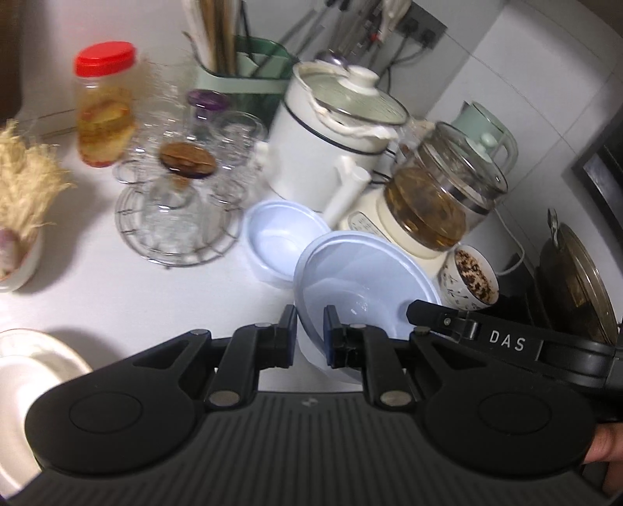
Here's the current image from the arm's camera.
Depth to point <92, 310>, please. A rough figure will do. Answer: 242 millimetres.
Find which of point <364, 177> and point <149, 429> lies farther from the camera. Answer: Point <364, 177>.
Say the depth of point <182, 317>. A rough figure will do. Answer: 287 millimetres.
